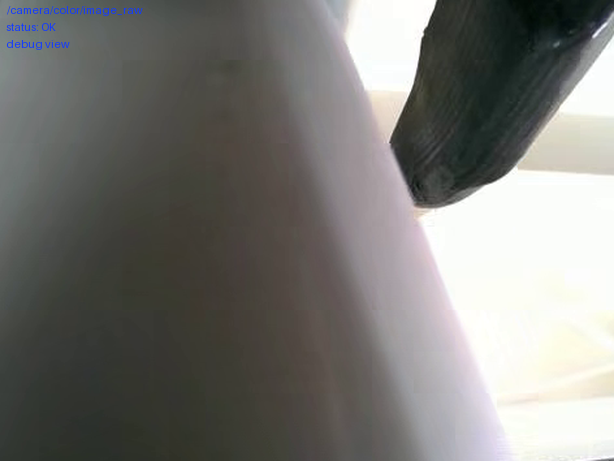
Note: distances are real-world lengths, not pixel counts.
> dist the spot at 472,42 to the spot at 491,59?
0.4 cm
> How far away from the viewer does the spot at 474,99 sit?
The depth is 6.6 cm.
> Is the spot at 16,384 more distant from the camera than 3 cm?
Yes.
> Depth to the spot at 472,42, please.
Maybe 6.5 cm.
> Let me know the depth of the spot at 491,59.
That's 6.3 cm.
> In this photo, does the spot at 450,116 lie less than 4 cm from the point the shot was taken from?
No.
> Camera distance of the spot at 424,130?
Around 7.6 cm.
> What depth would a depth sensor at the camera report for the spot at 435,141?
The spot at 435,141 sits about 7.4 cm away.
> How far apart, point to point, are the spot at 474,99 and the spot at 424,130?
About 1.1 cm.
